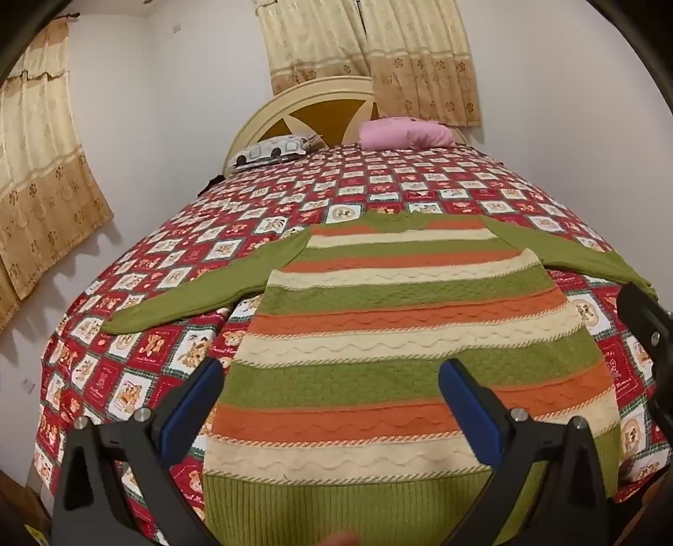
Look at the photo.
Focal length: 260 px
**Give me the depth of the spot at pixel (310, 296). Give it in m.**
I'd say 0.316 meters.

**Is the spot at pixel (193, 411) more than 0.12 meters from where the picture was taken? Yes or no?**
No.

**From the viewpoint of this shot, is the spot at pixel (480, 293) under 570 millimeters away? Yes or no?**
Yes.

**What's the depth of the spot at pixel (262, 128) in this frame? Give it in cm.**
Looks like 153.4 centimeters.

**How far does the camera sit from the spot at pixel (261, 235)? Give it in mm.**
538 millimeters.

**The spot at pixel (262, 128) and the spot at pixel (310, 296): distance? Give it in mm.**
About 1720 millimeters apart.

